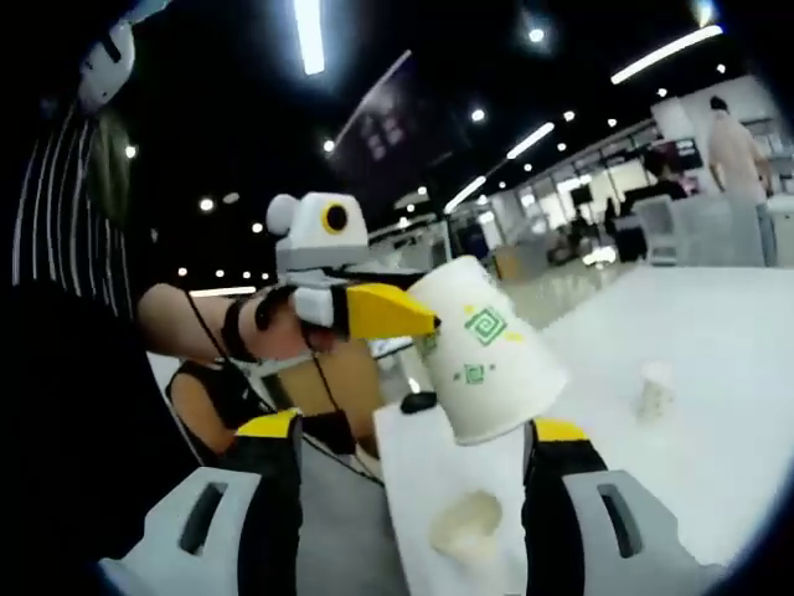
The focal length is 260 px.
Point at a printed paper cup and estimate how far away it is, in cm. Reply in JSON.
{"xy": [484, 353], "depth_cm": 11.3}
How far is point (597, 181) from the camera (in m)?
3.899
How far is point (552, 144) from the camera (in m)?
4.122
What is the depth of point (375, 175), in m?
0.736
